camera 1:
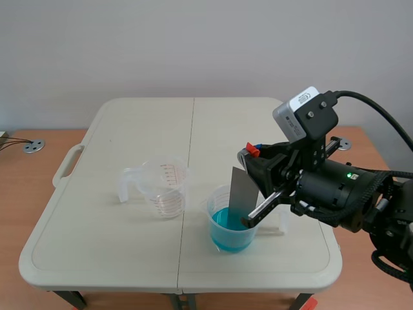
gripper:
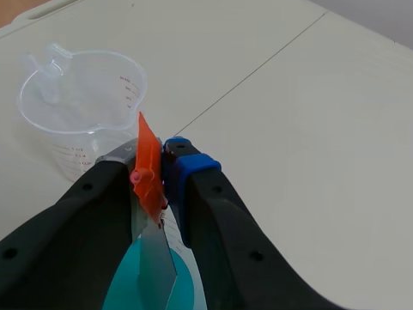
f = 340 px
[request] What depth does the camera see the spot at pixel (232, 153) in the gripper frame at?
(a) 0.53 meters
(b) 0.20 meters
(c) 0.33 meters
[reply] (c) 0.33 meters
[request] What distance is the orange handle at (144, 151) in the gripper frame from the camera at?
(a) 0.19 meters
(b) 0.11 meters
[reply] (b) 0.11 meters
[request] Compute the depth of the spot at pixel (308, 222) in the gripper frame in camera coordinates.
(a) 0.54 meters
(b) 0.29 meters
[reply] (b) 0.29 meters
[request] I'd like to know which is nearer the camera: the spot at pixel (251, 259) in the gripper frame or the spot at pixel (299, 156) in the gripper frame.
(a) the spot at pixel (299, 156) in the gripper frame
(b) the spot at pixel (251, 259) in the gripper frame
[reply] (b) the spot at pixel (251, 259) in the gripper frame
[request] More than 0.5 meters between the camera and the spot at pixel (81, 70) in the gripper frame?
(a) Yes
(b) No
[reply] (b) No
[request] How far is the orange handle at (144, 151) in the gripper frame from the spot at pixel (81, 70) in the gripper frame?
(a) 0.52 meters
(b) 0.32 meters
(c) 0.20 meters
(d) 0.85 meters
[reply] (c) 0.20 meters
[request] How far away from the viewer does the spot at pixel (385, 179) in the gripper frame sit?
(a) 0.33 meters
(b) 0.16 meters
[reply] (a) 0.33 meters
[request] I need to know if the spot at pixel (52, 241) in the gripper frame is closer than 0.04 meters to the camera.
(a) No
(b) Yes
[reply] (a) No
